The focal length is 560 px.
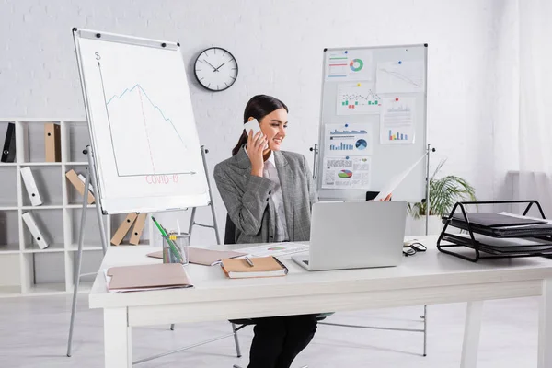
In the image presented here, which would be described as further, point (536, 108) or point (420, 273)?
point (536, 108)

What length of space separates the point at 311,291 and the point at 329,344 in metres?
1.49

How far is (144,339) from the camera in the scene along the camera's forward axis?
9.14 feet

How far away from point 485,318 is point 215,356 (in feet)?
5.02

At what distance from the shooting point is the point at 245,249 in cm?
174

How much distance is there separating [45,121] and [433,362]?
2.91 metres

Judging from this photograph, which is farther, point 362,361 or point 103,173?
point 362,361

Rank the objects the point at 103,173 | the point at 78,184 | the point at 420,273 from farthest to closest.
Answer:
the point at 78,184 > the point at 103,173 > the point at 420,273

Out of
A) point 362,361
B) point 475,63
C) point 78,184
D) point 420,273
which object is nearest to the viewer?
point 420,273

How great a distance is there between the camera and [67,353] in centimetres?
255

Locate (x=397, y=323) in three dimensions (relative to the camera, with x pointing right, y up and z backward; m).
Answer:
(0.66, -0.76, -3.02)

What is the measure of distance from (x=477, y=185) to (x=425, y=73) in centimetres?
192

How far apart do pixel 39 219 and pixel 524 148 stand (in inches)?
141

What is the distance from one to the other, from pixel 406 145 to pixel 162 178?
1.31 metres

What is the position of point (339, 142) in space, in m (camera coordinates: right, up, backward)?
(0.33, 0.22, -2.88)

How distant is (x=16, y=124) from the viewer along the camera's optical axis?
3643 mm

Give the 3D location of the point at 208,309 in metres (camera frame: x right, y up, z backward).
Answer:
(-0.15, -0.29, -1.26)

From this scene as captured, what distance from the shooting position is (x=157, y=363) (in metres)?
2.45

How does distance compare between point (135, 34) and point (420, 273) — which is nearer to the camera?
point (420, 273)

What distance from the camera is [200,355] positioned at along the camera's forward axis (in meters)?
2.54

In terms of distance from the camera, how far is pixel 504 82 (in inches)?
173

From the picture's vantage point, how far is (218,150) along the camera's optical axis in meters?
4.11

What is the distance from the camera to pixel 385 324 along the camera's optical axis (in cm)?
300
